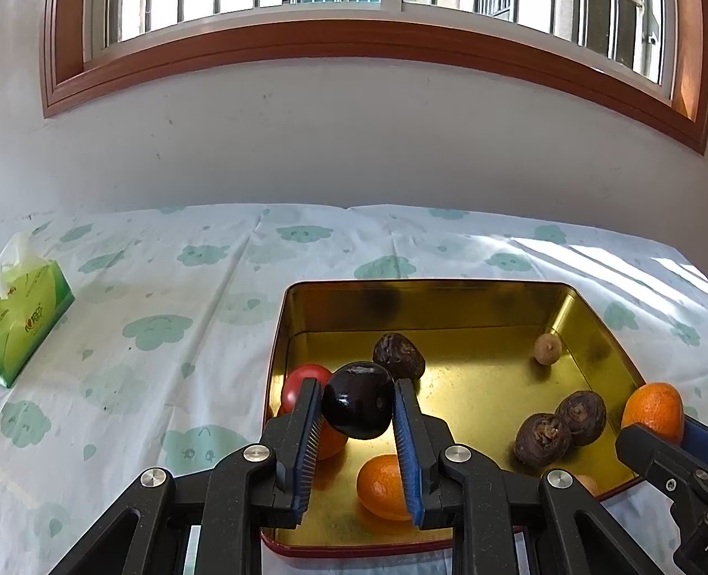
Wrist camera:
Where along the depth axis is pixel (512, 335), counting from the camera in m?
about 0.269 metres
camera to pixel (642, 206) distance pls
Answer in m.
about 0.551 metres
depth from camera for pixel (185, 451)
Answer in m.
about 0.175 metres
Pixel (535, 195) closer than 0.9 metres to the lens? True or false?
true
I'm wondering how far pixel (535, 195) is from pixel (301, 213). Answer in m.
about 0.440 metres
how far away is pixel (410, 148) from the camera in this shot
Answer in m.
about 0.544 metres
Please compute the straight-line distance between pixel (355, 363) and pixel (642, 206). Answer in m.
about 0.805 metres
